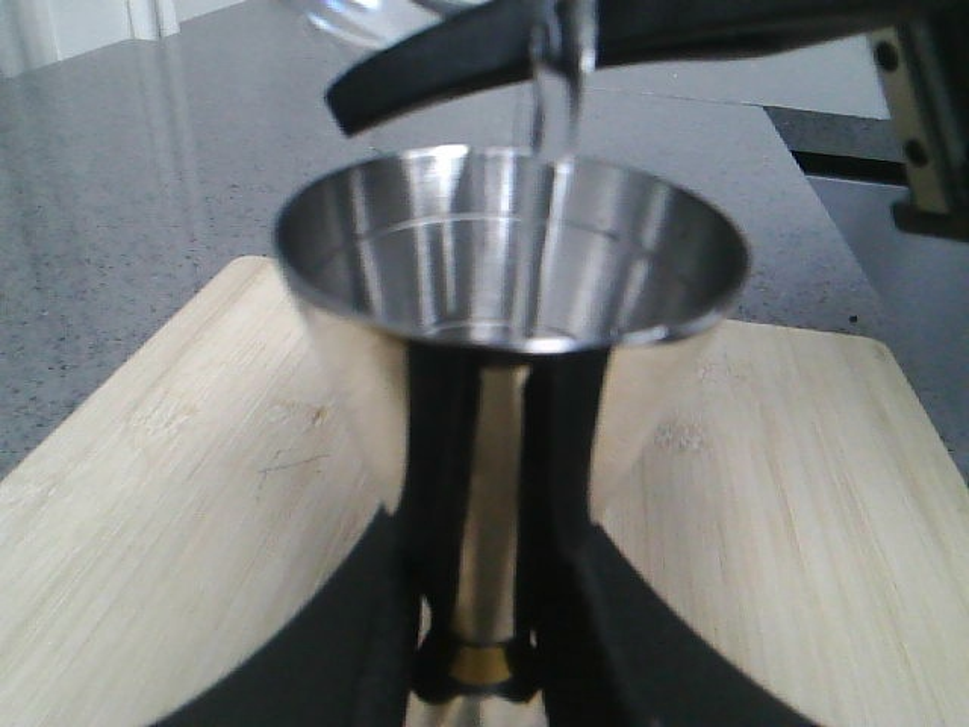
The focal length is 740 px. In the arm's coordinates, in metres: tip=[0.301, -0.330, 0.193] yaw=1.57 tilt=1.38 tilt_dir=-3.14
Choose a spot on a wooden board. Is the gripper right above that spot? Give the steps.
Wooden board: pixel (792, 508)
Spot straight below the gripper: (482, 545)
Error right in the image: about 0.094 m
Error up in the image: about 0.080 m
Image right, in the arm's axes = (cos(yaw), sin(yaw)) = (cos(1.57), sin(1.57)) = (0.001, 1.000)
Image up, in the arm's axes = (-sin(yaw), cos(yaw)) = (-1.000, 0.001)
Move = error right * image right + error up * image up = 0.094 * (0.001, 1.000) + 0.080 * (-1.000, 0.001) = (-0.080, 0.094) m
New position = tip + move = (0.301, -0.330) + (-0.080, 0.094) = (0.221, -0.236) m
Length of the move = sqrt((-0.080)^2 + 0.094^2) = 0.123 m
Lined up (within 0.02 m)? 0.123 >= 0.02, so no
